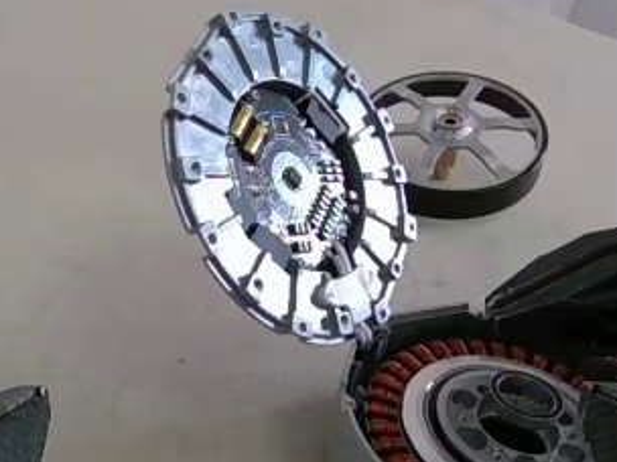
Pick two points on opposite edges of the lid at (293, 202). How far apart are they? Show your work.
Real span ≈ 8.0 cm
Edge pixels: (246, 12), (328, 341)
Span in pixels = √((328 − 246)² + (341 − 12)²) = 339 px
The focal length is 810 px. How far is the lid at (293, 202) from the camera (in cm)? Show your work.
Distance = focal length × real span / span in pixels = 810 × 8.0 / 339 = 19.1 cm
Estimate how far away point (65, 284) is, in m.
0.26
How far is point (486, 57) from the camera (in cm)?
48.5
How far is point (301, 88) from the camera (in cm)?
19.9
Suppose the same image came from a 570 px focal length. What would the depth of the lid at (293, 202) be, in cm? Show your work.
Distance = focal length × real span / span in pixels = 570 × 8.0 / 339 = 13.5 cm
